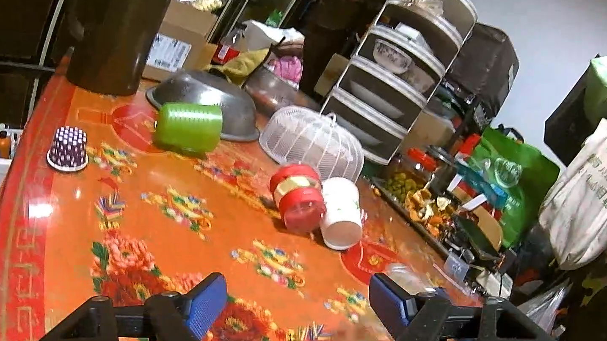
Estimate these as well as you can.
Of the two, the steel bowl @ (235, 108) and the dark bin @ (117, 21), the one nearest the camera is the dark bin.
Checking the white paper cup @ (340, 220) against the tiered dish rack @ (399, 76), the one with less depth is the white paper cup.
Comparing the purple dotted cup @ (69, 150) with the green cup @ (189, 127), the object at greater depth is the green cup.
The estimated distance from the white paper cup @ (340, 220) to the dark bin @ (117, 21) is 475 millimetres.
